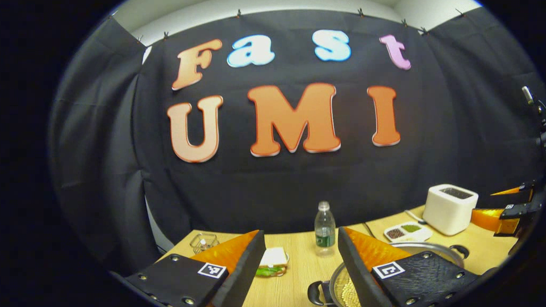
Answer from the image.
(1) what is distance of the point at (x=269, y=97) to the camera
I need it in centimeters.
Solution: 64.0 centimeters
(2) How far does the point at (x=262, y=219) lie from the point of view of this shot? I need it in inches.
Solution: 27.1 inches
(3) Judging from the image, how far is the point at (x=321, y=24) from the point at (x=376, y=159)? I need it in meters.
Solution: 0.817 meters
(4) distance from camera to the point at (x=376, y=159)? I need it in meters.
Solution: 0.589 meters
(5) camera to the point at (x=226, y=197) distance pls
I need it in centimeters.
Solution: 70.6 centimeters
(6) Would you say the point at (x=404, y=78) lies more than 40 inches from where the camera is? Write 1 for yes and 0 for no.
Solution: 0
